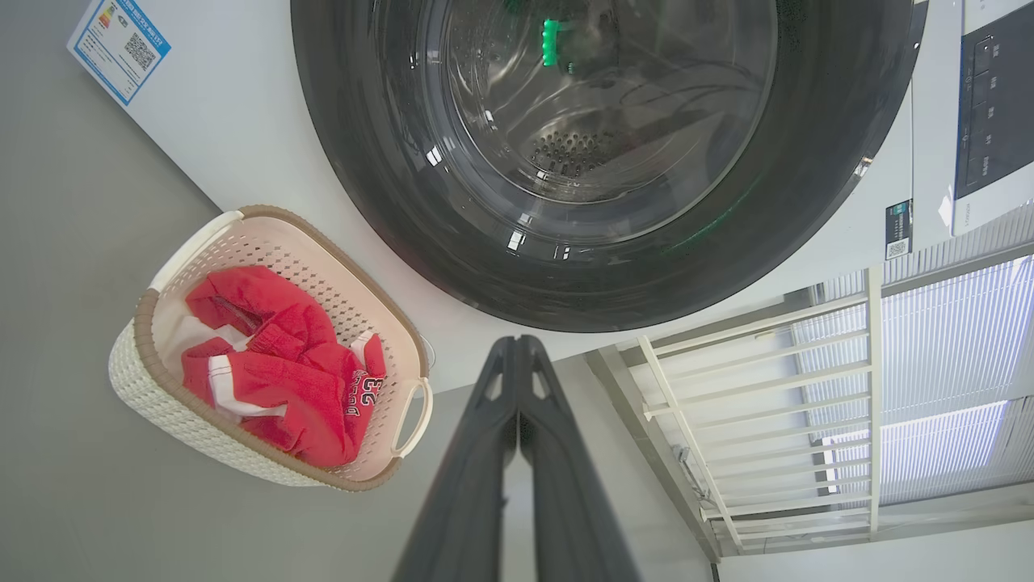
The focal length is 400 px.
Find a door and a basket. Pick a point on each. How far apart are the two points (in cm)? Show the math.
Door: pixel (841, 137), depth: about 29.9 cm
Basket: pixel (153, 389), depth: about 28.5 cm
Offset across the image: about 55.4 cm
Depth offset = 29.9 - 28.5 = 1.4 cm
Distance = sqrt(offset across the image^2 + depth offset^2) = sqrt(55.4^2 + 1.4^2) = 55.4 cm
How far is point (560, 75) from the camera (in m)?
0.36
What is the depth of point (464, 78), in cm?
36.7
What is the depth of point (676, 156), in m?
0.36
